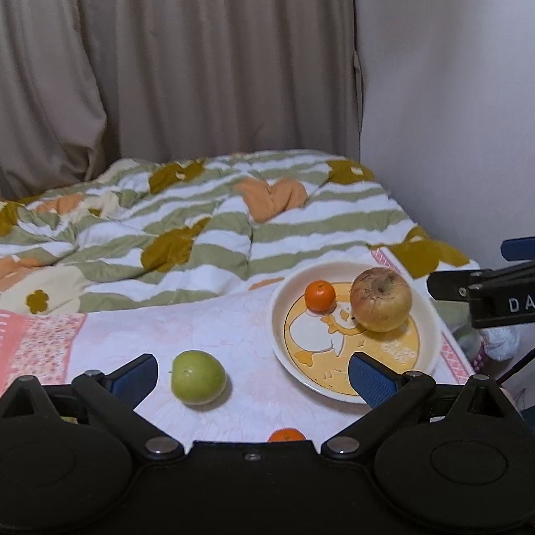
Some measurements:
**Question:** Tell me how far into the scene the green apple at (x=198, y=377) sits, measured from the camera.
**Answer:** 28cm

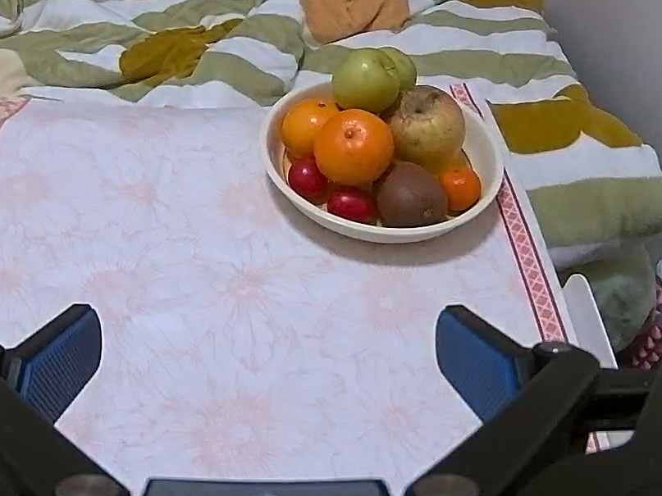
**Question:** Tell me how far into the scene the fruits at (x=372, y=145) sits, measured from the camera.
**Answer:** 44cm

